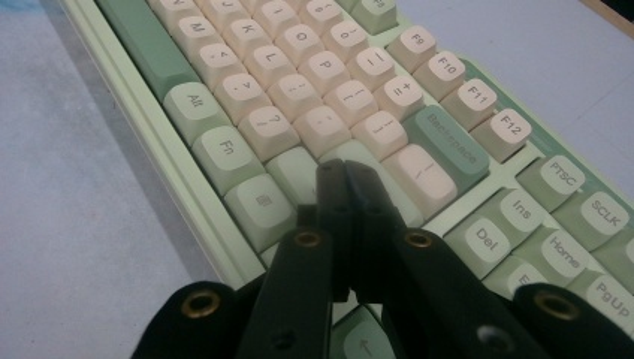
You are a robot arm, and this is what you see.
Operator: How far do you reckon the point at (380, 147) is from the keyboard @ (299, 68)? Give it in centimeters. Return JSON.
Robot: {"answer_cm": 5.1}
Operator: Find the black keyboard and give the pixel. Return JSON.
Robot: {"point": null}
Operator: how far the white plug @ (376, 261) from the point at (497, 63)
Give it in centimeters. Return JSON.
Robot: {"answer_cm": null}
